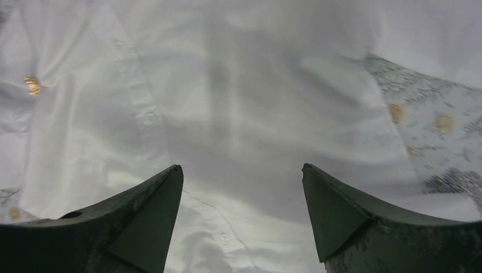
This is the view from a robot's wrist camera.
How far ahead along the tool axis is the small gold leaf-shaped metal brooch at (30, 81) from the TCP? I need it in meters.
Approx. 0.156 m

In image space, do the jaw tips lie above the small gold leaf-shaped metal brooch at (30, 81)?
No

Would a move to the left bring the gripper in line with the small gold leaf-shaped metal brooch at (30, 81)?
Yes

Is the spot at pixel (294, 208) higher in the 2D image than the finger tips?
No

